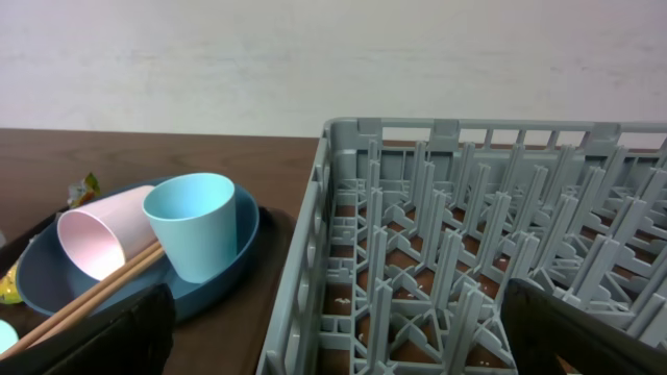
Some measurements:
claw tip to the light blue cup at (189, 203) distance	0.26 m
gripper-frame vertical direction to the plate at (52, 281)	down
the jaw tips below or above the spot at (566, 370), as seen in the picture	above
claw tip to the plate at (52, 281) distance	0.31 m
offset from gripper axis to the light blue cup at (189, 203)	0.13 m left / 0.07 m down
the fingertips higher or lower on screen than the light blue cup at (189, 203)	lower
